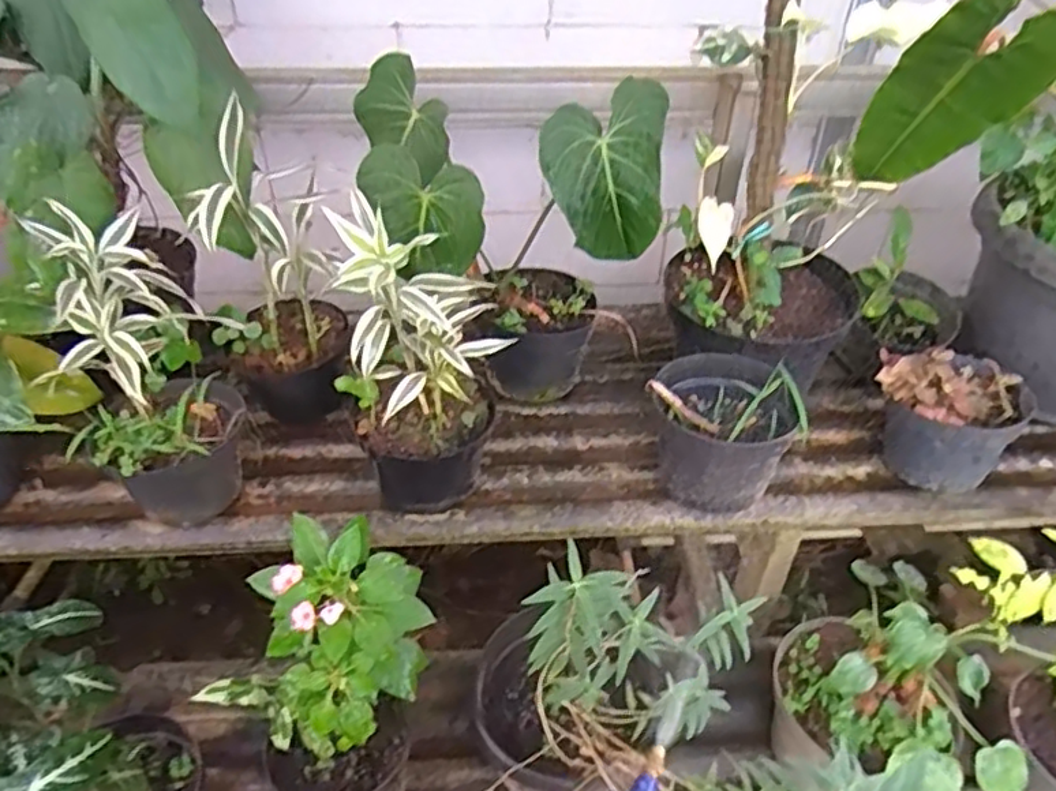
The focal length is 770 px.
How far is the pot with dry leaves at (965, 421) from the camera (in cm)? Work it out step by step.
Endpoints: (885, 408), (1035, 408)
Actual span: about 20.9 cm
Span in pixels = 1035 - 885 = 150 px
Distance from the camera = focal length * actual span / span in pixels = 770 * 20.9 / 150 = 107.3 cm
